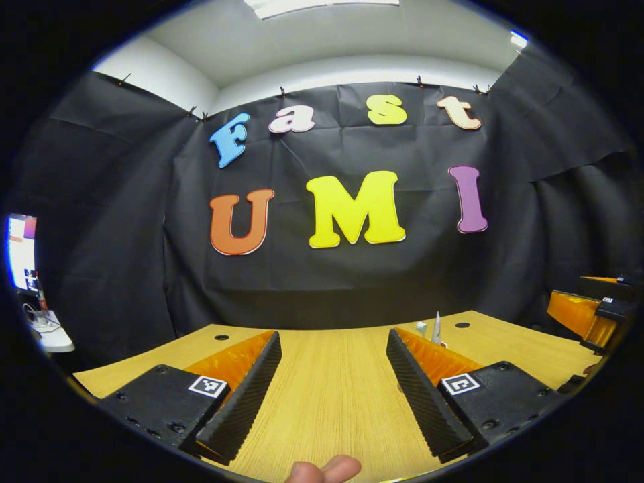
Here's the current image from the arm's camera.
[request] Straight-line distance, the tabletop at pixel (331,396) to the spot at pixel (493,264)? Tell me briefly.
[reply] roughly 0.638 meters
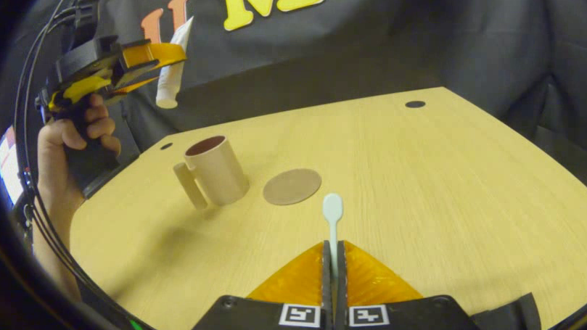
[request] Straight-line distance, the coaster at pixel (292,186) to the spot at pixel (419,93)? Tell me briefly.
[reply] roughly 0.456 meters
